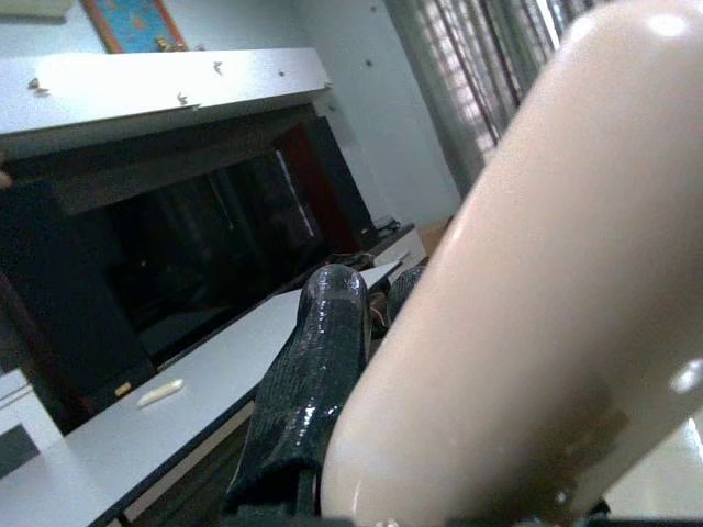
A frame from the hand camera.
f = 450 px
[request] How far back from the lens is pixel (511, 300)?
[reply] roughly 0.061 m
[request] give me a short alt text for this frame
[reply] Tilted view of a living room with a dark TV unit, with a large smooth beige object close to the camera.
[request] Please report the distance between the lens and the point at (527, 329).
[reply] roughly 0.061 m
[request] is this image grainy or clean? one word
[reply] Grainy
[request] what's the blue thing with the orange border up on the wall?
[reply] a framed picture
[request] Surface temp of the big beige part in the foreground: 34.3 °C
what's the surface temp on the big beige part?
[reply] The big beige part's surface is at 34.3 °C.
